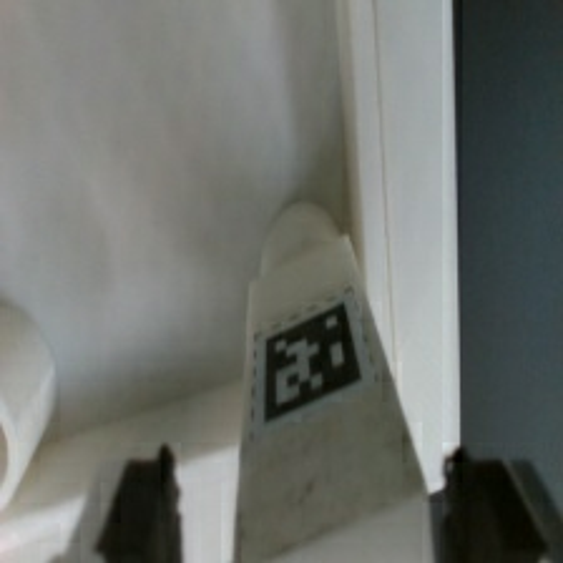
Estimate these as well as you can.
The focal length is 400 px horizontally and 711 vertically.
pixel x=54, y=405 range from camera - 156 mm
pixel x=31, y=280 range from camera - 148 mm
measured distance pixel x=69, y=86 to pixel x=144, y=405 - 72 mm
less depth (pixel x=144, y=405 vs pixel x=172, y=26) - pixel x=172, y=26
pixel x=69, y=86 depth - 135 mm
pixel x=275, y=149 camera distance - 141 mm
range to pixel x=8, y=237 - 145 mm
